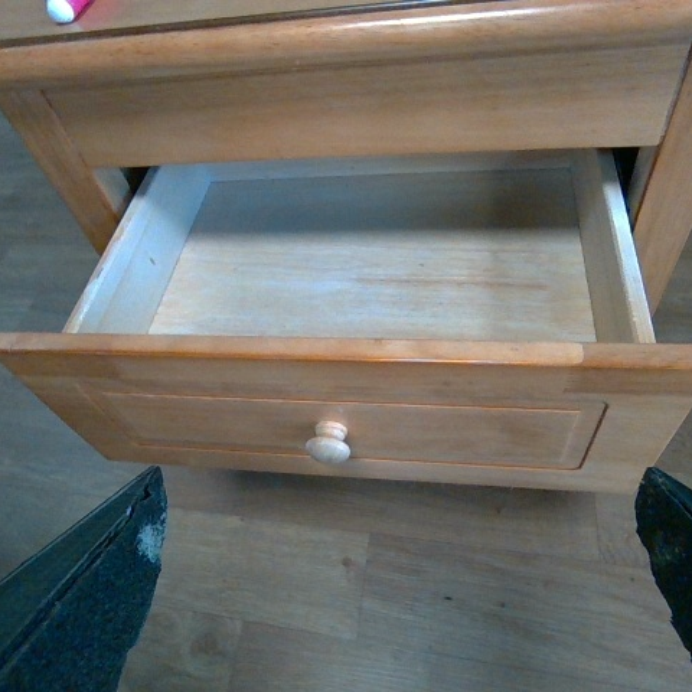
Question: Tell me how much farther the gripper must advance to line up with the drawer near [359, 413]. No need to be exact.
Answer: 18 centimetres from the fingertips.

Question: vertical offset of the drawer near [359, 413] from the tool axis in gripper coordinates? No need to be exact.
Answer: You'd move 12 centimetres down.

